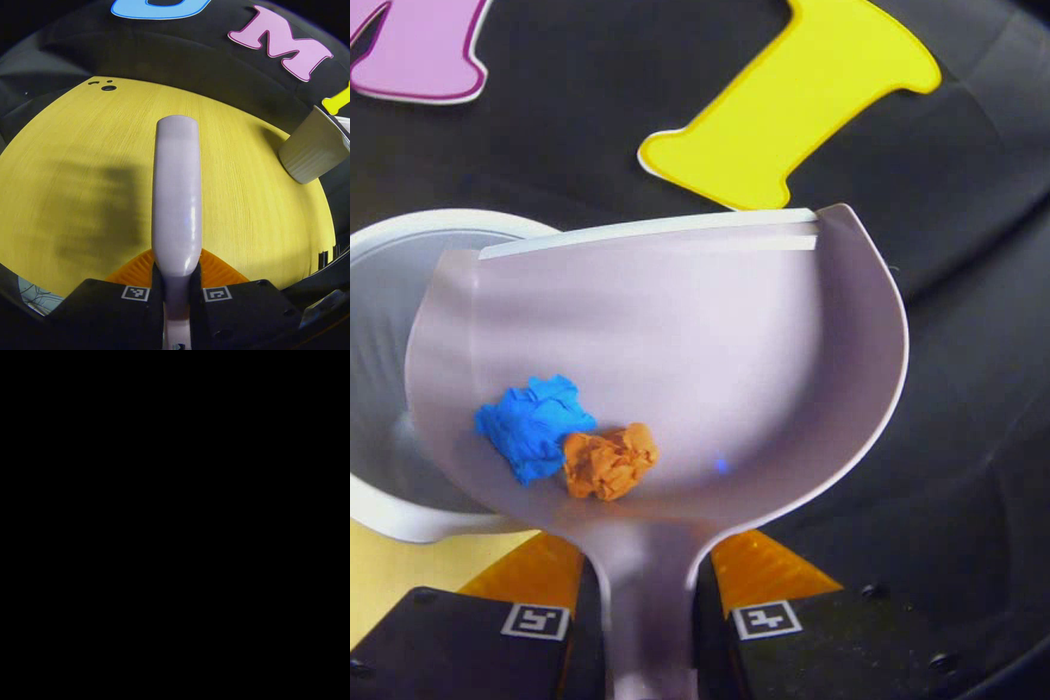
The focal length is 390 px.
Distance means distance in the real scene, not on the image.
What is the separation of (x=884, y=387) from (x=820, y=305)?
57mm

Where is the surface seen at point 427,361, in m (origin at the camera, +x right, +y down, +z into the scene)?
(-0.122, 0.006, 0.140)

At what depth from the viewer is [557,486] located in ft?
0.473

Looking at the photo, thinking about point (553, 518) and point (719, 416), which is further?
point (719, 416)

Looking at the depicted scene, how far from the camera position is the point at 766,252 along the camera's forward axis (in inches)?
6.90

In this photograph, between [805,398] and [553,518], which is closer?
[553,518]

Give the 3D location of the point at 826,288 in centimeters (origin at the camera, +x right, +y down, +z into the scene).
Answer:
(6.0, -3.2, 17.0)

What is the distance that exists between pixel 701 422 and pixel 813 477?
0.186 ft

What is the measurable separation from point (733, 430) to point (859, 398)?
5.4 cm

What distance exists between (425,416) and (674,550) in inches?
4.48

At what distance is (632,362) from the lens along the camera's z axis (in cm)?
16.9

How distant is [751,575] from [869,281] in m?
0.135

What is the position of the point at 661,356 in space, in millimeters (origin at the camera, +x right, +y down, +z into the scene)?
(-17, 3, 169)

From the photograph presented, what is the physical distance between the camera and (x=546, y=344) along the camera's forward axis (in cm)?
17.0

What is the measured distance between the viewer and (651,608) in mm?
85

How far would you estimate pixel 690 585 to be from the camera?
90 mm

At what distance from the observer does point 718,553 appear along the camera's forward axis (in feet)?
0.349

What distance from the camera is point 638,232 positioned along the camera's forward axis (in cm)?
17.5

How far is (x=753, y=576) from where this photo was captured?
0.092m

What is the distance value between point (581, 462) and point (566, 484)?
13 mm

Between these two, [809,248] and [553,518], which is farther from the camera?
[809,248]
